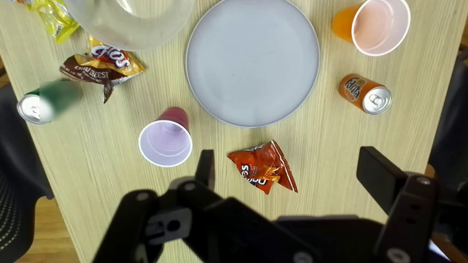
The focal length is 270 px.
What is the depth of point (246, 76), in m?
0.546
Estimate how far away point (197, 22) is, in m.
0.500
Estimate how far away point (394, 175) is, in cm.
12.6
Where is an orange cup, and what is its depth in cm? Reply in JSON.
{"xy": [365, 27], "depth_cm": 50.3}
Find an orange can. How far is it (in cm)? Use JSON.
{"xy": [365, 94], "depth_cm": 47.6}
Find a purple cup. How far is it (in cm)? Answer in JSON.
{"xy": [166, 138], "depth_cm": 54.4}
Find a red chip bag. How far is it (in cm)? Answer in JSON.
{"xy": [259, 168], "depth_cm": 58.1}
